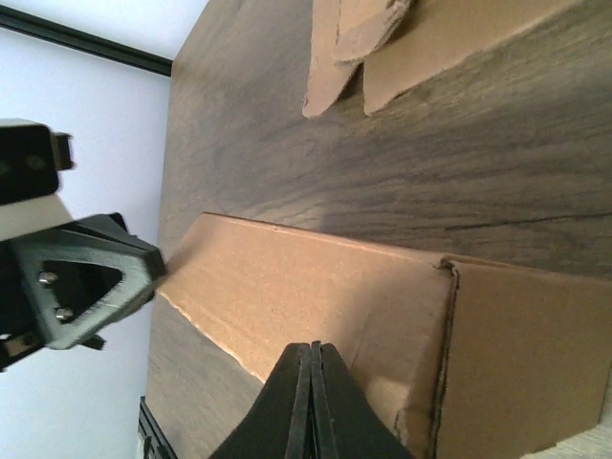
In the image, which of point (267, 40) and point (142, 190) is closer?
point (267, 40)

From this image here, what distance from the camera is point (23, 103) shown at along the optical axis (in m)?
0.707

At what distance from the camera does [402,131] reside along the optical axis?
8.56 inches

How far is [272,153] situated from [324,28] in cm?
11.8

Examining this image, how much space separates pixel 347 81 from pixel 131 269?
17.4 cm

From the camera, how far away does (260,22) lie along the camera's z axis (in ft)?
1.346

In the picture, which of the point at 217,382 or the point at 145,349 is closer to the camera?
the point at 217,382

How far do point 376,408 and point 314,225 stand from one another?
21.1cm

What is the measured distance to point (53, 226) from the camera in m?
0.222

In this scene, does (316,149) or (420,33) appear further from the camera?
(316,149)

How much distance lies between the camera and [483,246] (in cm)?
16.9

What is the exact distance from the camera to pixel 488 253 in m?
0.167

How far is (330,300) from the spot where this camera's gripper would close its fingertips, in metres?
0.018

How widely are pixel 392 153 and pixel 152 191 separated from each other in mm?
714

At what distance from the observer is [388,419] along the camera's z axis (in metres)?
0.077

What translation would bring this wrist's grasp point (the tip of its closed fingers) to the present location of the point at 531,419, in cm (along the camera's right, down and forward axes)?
(6.1, 1.8, 0.6)

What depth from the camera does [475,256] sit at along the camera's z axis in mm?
172

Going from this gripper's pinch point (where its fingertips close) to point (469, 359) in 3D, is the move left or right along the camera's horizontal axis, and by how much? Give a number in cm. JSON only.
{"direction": "right", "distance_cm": 3.5}

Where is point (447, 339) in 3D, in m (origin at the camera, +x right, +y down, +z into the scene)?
(0.030, 0.024, 0.079)

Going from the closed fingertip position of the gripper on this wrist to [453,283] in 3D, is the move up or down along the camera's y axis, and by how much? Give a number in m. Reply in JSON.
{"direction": "up", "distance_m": 0.023}

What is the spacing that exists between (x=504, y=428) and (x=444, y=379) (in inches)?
1.27

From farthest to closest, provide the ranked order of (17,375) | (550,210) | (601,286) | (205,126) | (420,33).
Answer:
(17,375), (205,126), (420,33), (550,210), (601,286)

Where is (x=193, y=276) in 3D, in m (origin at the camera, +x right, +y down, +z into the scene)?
(-0.055, 0.023, 0.184)

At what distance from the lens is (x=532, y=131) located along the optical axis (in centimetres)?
15.5

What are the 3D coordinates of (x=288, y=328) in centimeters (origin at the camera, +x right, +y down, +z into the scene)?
(-0.5, 3.0, 11.4)

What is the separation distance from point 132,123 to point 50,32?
8.40 inches

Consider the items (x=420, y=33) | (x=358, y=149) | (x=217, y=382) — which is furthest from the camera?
(x=217, y=382)
